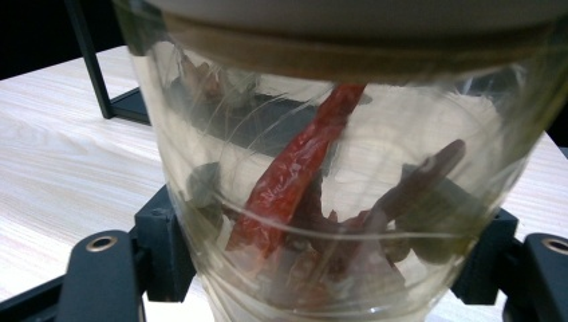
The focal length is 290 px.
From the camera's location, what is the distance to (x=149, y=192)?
0.873 feet

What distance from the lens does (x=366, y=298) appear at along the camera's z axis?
6.5cm

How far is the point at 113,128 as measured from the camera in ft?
1.174

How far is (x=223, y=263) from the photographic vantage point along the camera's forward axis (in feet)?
0.229

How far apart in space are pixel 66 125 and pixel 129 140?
0.095m

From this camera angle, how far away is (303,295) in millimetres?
65

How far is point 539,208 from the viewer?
0.264 m

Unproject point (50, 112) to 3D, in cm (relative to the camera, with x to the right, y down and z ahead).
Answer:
(-31.3, -6.5, 38.7)

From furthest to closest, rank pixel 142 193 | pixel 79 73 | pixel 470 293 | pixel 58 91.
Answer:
pixel 79 73, pixel 58 91, pixel 142 193, pixel 470 293

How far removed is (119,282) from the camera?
0.054 meters

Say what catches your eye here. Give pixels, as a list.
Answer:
- jar (335,167)

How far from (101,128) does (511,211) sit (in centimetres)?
44.8

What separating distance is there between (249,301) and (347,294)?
23 mm

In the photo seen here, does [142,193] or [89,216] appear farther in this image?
[142,193]

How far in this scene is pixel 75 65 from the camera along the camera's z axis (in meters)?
0.539

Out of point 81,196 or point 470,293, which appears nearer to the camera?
point 470,293

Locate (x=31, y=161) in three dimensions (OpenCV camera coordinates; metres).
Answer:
(-0.260, 0.001, 0.297)

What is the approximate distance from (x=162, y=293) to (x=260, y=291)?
0.026m
